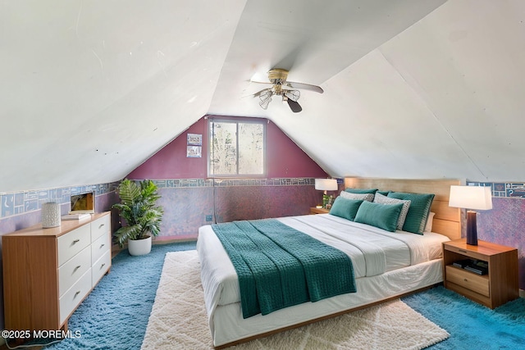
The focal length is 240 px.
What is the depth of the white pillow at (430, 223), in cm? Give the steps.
Opposite edges: (432, 211), (427, 232)
Real size ≈ 25.8 cm
Size in the image = √((432 - 427)² + (232 - 211)²) = 22 px
Depth = focal length · real size / size in the image = 240 · 25.8 / 22 = 281.5 cm
